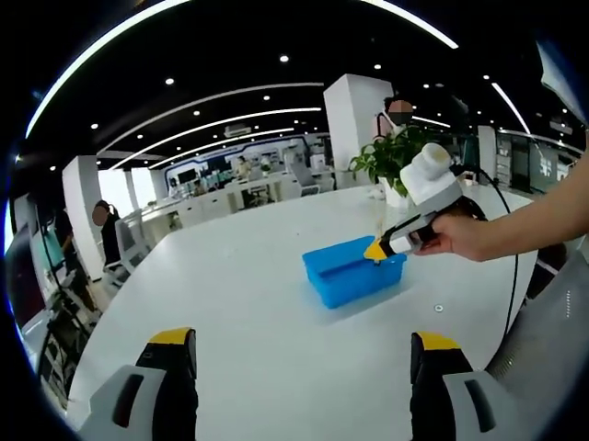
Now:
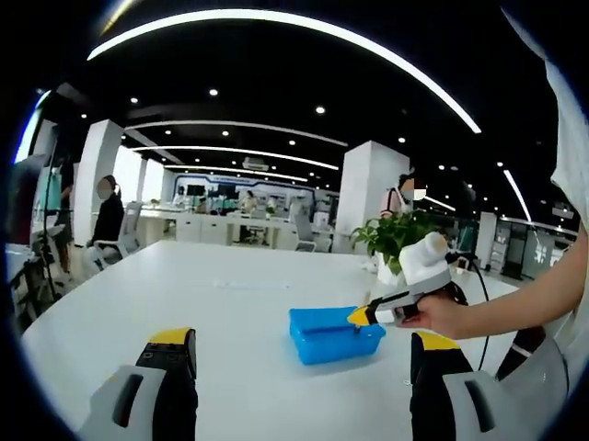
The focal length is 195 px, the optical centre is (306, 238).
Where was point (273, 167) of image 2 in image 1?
[256, 127]
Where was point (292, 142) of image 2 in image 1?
[266, 98]
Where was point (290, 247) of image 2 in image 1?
[295, 196]
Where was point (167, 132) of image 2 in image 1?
[140, 136]
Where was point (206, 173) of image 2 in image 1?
[192, 156]
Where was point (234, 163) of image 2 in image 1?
[215, 136]
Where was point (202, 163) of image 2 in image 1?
[185, 149]
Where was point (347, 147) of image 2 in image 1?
[324, 86]
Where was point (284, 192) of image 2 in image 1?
[275, 146]
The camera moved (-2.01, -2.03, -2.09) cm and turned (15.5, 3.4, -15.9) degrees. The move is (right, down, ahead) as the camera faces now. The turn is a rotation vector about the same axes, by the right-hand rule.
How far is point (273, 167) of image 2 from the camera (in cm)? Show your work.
Match in image 1: (256, 127)
Lens distortion: too large to triangulate
Depth ~ 505.9 cm
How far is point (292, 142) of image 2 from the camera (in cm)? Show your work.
Match in image 1: (266, 98)
Lens distortion: too large to triangulate
Depth ~ 400.8 cm
